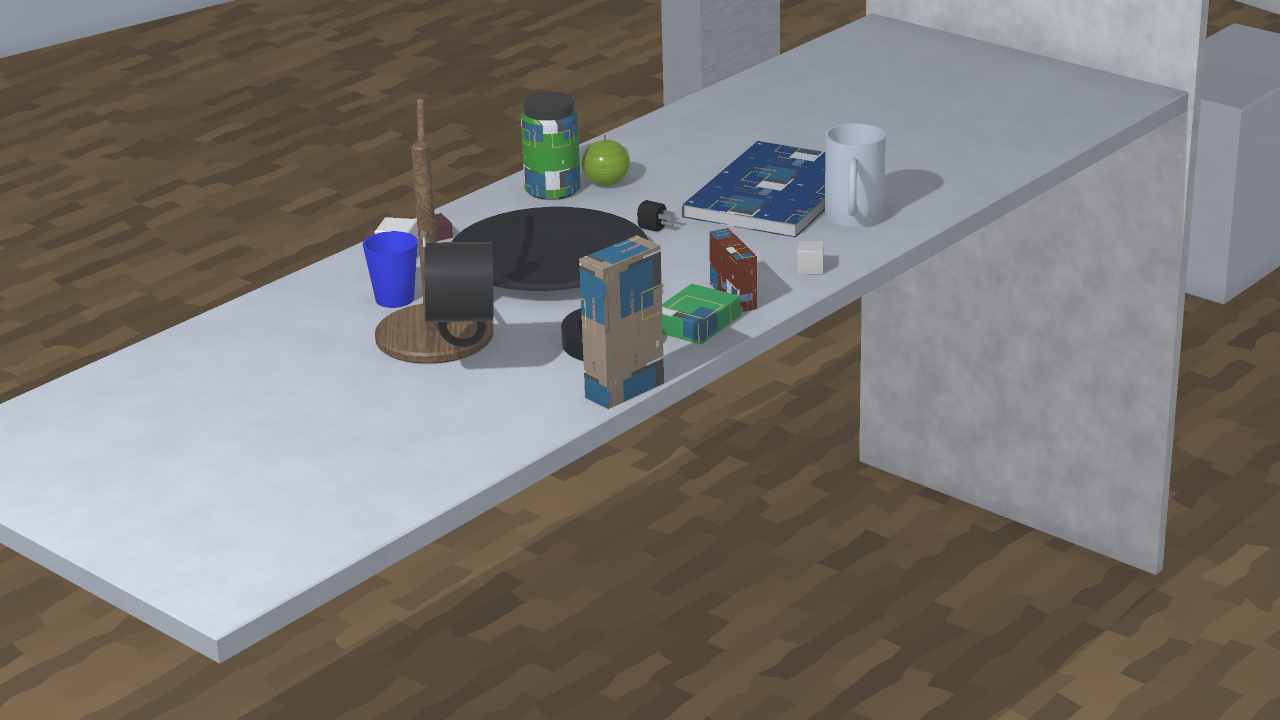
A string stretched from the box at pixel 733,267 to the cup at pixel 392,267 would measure 0.4 m.
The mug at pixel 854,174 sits 3.1 m from the camera.
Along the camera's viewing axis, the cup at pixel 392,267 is 3.0 m out.
